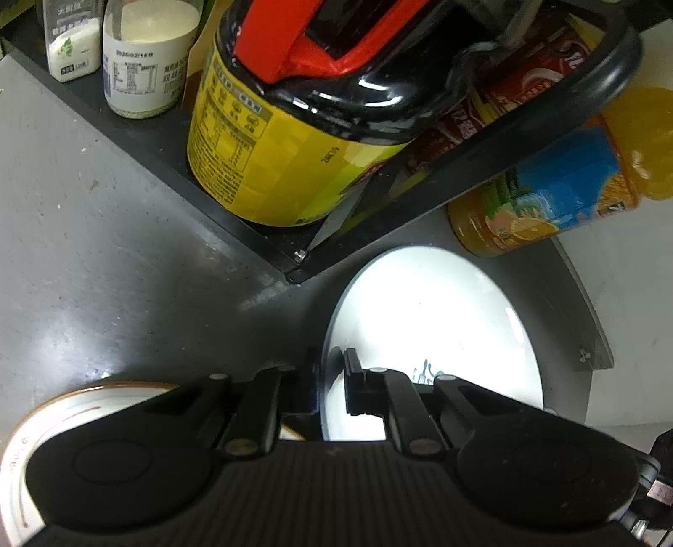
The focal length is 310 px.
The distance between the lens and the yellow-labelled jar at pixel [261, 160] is 4.2 inches.
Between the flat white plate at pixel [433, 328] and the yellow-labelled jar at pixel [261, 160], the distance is 6.2 inches.
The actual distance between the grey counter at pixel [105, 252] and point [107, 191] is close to 1.4 inches.
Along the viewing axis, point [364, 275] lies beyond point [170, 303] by 0.9 inches.
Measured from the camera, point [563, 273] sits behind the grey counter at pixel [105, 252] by 7.1 inches.
